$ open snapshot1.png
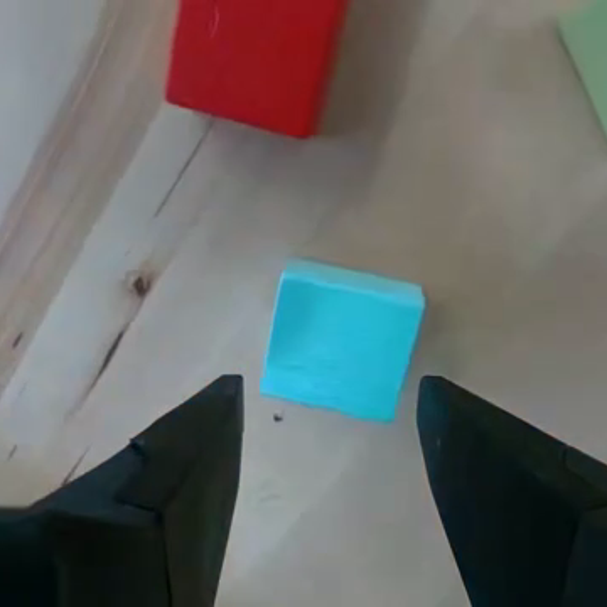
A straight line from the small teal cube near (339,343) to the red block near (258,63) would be 2 inches long.
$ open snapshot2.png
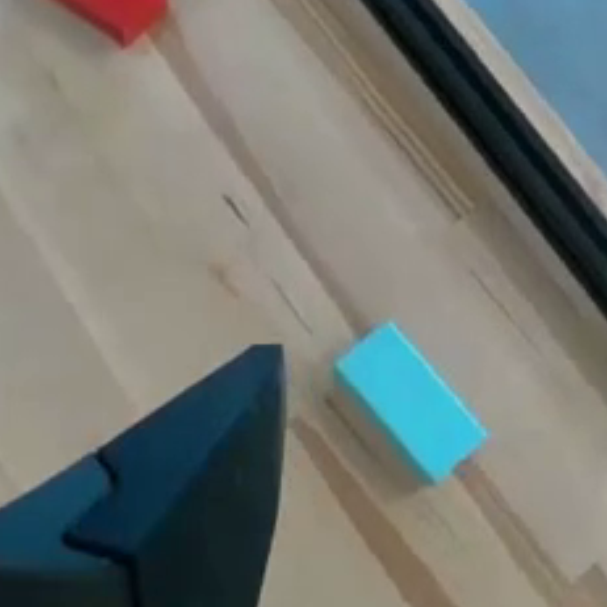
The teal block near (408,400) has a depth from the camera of 13 inches.
